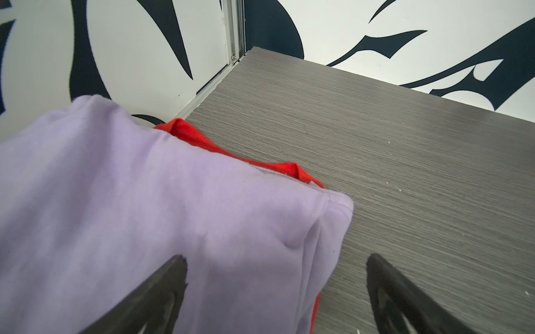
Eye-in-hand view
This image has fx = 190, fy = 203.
I need to center on the bright red t-shirt seen at column 185, row 133. Shift left or right?
left
Should the arm shift up or down, in the image from its camera, to be aimed at the bright red t-shirt seen at column 185, row 133?
up
If the gripper moves 0.1 metres in the direction it points, is it still short of the bright red t-shirt seen at column 185, row 133, or not? Reply YES or NO.
YES
